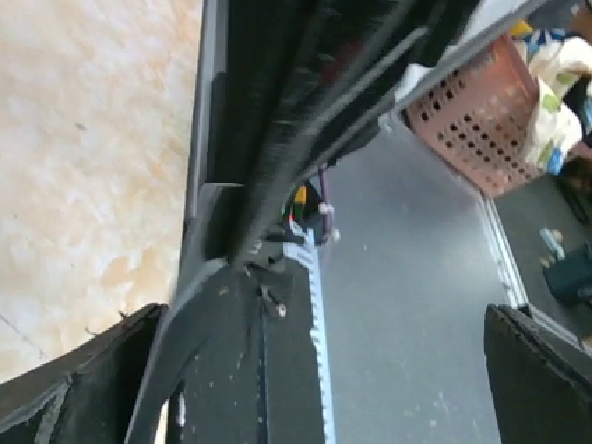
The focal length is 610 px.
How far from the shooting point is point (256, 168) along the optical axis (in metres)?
0.137

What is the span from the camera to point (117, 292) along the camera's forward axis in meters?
0.356

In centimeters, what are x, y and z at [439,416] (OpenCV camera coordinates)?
(13.0, 17.7, 53.4)

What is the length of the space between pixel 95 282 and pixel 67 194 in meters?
0.059

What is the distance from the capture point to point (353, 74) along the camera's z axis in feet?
0.434

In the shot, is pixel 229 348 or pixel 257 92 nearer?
pixel 257 92

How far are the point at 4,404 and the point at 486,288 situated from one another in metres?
0.764

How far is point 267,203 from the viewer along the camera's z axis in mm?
143

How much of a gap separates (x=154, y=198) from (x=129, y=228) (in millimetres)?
38

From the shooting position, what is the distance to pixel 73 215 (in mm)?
361

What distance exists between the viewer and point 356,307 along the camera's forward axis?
53.0cm

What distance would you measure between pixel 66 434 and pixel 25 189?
0.944 feet

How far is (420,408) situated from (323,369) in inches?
5.00

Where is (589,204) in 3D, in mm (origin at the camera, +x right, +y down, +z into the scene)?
(2726, -160, 5441)

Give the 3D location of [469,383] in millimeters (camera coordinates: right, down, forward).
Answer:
(181, 167, 610)

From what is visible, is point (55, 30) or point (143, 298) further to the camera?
point (55, 30)

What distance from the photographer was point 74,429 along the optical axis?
0.093 metres

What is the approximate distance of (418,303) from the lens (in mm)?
619

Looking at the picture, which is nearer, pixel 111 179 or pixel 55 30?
pixel 111 179

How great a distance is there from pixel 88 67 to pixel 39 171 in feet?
0.374

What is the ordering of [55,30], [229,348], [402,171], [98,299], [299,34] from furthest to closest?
1. [402,171]
2. [55,30]
3. [229,348]
4. [98,299]
5. [299,34]

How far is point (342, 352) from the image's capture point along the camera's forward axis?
0.480 m

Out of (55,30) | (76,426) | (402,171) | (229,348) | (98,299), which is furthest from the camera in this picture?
(402,171)
